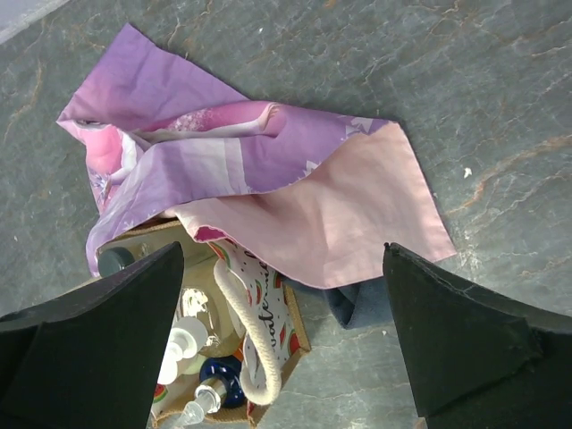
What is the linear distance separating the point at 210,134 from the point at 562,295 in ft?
1.389

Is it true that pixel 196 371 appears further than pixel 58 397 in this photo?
Yes

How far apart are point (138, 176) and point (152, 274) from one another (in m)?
0.308

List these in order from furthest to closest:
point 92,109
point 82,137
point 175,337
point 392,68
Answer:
point 92,109 → point 82,137 → point 392,68 → point 175,337

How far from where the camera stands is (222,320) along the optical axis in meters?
0.320

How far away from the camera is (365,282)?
0.360 m

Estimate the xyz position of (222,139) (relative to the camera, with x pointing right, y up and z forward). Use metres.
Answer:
(-0.073, 0.087, 0.402)

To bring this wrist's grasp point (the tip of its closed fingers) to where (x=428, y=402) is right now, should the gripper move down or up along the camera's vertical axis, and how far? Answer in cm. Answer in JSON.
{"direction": "down", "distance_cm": 3.9}

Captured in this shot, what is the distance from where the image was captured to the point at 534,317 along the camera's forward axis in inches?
2.89

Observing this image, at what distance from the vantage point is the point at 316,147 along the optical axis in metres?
0.360

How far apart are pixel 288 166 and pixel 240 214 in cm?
7.9

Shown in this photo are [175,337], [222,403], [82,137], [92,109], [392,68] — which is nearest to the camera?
[175,337]

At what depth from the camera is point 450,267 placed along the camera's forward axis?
0.377 m

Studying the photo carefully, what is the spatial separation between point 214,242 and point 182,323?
73 millimetres

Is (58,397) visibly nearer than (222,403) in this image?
Yes

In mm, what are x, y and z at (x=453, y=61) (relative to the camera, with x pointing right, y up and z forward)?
(169, 156, 348)

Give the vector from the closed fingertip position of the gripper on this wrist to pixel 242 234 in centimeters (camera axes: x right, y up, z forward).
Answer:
(-3.6, 0.0, 15.8)

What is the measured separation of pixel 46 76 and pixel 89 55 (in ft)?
0.340

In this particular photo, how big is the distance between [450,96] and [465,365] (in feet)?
1.110

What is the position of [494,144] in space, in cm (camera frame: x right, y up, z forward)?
(20.9, 7.1, 34.6)

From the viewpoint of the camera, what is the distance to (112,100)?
50.2 cm

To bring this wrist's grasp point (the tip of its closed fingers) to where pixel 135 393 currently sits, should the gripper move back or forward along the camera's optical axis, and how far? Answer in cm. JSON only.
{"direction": "back", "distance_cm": 4.7}

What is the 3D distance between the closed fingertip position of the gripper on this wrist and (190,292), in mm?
198

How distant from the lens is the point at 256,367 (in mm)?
337

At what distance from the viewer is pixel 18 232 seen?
2.131ft

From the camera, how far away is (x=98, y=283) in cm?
10.0

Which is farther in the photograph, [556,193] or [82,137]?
[82,137]
